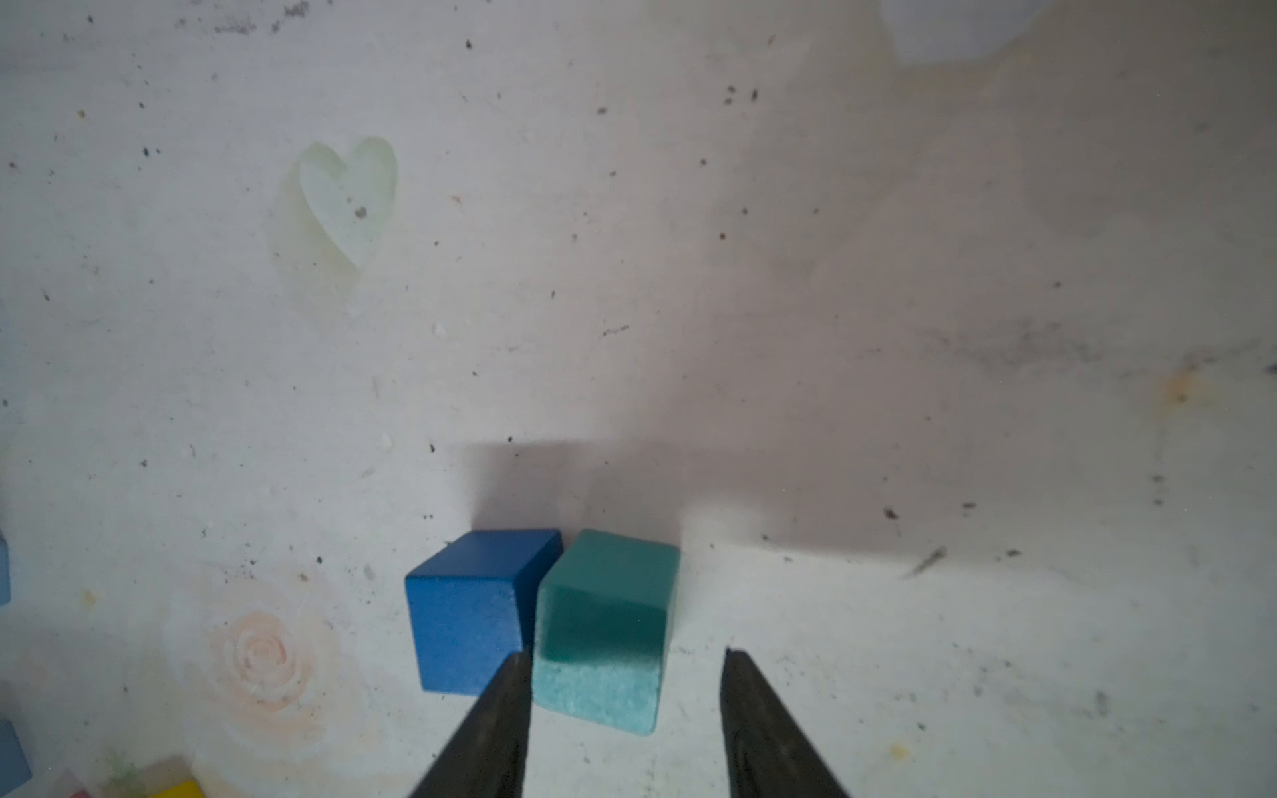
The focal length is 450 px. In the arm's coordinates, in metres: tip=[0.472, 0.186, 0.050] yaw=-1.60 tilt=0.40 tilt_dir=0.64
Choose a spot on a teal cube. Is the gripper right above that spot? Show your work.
Teal cube: at (607, 622)
Spot straight below the gripper: (624, 667)
Gap right in the image ≈ -0.003 m
Gap up in the image ≈ 0.009 m
Image right, in the arm's axes = (cos(yaw), sin(yaw)) = (cos(-1.60), sin(-1.60)) = (-0.029, -1.000)
Image up, in the arm's axes = (-sin(yaw), cos(yaw)) = (1.000, -0.029)
Move = gap right × image right + gap up × image up = -0.003 × (-0.029, -1.000) + 0.009 × (1.000, -0.029) = (0.009, 0.003) m
Target = tip + move = (0.472, 0.186) + (0.009, 0.003) = (0.481, 0.189) m
Distance to move = √(0.009² + 0.003²) = 0.009 m
Lined up (within 0.02 m)? 0.009 < 0.02, so yes
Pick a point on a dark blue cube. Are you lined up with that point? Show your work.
Dark blue cube: at (469, 607)
Spot straight below the gripper: (624, 667)
Gap right in the image ≈ -0.037 m
Gap up in the image ≈ 0.007 m
Image right, in the arm's axes = (cos(yaw), sin(yaw)) = (cos(-1.60), sin(-1.60)) = (-0.029, -1.000)
Image up, in the arm's axes = (-sin(yaw), cos(yaw)) = (1.000, -0.029)
Move = gap right × image right + gap up × image up = -0.037 × (-0.029, -1.000) + 0.007 × (1.000, -0.029) = (0.008, 0.037) m
Target = tip + move = (0.472, 0.186) + (0.008, 0.037) = (0.480, 0.223) m
Distance to move = √(0.008² + 0.037²) = 0.038 m
Lined up (within 0.02 m)? 0.038 ≥ 0.02, so no
